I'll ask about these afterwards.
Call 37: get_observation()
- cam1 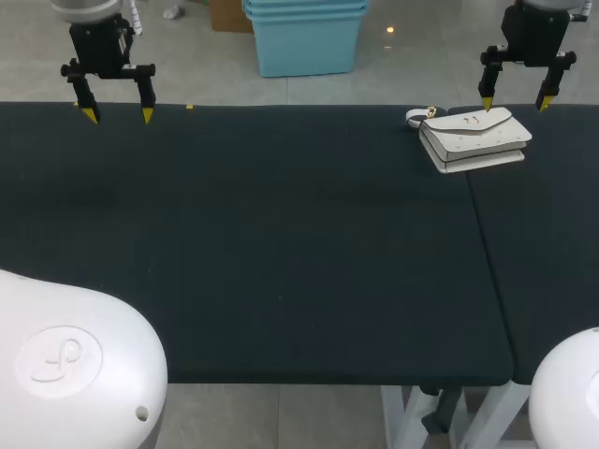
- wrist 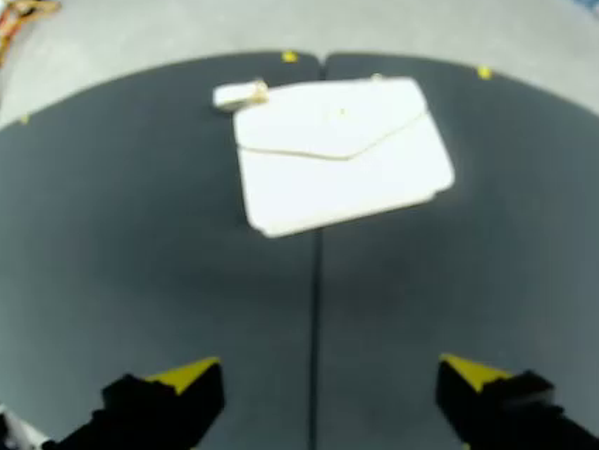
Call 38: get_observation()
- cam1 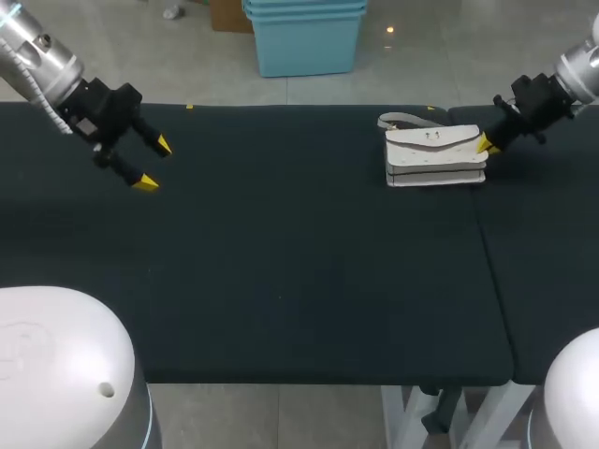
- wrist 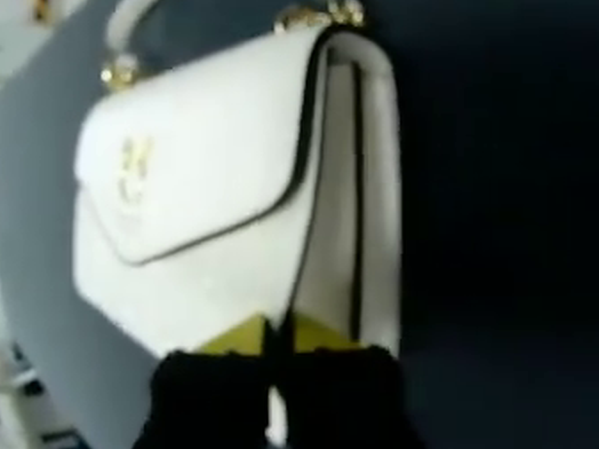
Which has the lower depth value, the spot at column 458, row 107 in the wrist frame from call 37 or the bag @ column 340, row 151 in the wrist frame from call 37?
The bag @ column 340, row 151 in the wrist frame from call 37
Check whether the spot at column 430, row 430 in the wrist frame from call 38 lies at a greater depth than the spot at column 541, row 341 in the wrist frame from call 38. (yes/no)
Yes
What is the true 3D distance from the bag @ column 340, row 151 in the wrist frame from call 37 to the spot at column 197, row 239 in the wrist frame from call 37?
0.189 m
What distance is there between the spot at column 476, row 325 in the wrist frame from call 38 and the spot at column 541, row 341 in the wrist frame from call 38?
0.029 m
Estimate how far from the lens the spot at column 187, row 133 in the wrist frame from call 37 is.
0.351 m
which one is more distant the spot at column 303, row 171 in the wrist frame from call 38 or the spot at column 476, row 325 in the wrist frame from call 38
The spot at column 476, row 325 in the wrist frame from call 38
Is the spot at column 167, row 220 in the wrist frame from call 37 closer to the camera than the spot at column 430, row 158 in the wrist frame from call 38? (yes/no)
No
